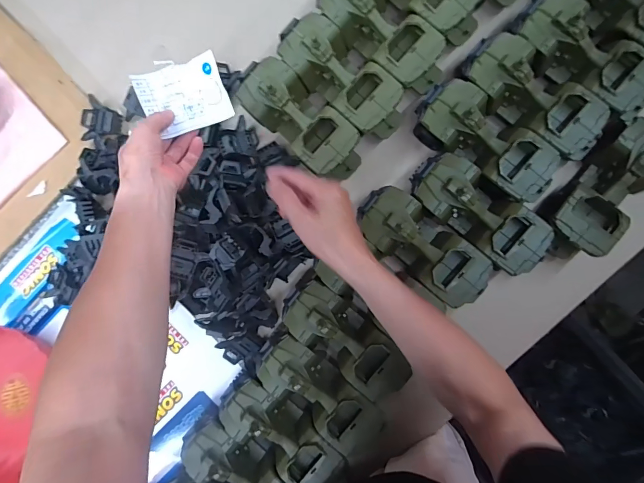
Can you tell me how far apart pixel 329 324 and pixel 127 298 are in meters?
0.242

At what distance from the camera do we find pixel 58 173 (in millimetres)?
595

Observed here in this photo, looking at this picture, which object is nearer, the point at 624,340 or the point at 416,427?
the point at 416,427

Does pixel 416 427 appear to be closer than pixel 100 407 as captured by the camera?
No

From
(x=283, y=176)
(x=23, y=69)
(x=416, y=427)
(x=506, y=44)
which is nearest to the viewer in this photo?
(x=283, y=176)

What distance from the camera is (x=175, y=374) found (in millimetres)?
579

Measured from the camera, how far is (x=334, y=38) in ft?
1.599

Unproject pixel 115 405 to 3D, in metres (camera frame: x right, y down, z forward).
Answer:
(-0.141, 0.113, 0.261)

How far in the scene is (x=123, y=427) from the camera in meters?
0.257

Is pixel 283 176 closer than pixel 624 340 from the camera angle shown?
Yes

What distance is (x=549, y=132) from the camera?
44.0cm

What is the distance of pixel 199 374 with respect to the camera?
1.881ft

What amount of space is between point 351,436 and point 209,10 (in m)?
0.649

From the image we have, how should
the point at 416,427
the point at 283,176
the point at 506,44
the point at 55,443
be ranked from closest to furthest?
the point at 55,443
the point at 283,176
the point at 506,44
the point at 416,427

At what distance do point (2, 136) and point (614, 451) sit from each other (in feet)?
4.579

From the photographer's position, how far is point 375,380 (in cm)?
47.6

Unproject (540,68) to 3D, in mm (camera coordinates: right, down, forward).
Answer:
(283, -223, 466)

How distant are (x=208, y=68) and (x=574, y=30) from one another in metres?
0.432

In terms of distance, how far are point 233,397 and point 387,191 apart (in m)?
0.339

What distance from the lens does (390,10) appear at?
52.3 centimetres

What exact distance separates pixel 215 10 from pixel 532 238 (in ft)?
1.842

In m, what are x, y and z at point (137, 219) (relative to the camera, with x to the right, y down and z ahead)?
(-0.166, -0.020, 0.342)

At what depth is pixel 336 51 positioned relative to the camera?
1.652 ft
